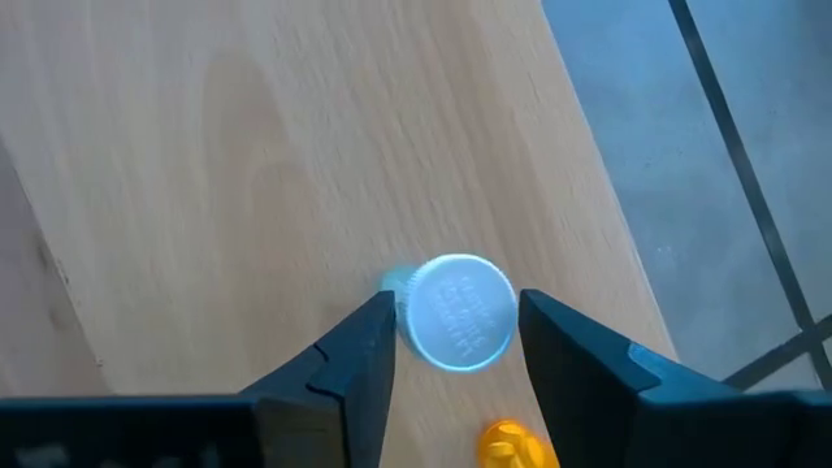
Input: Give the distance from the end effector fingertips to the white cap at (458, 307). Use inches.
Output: 0.4
